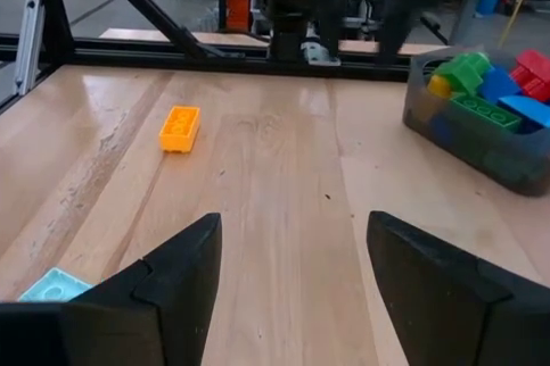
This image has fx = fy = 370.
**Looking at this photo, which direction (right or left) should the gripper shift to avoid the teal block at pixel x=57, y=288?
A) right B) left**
A

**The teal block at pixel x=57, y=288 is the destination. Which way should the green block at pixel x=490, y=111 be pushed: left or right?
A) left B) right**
A

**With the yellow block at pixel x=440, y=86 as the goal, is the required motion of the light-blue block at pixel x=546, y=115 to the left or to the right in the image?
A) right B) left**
B

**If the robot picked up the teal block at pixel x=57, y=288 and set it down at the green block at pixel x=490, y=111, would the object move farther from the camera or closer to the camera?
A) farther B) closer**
A

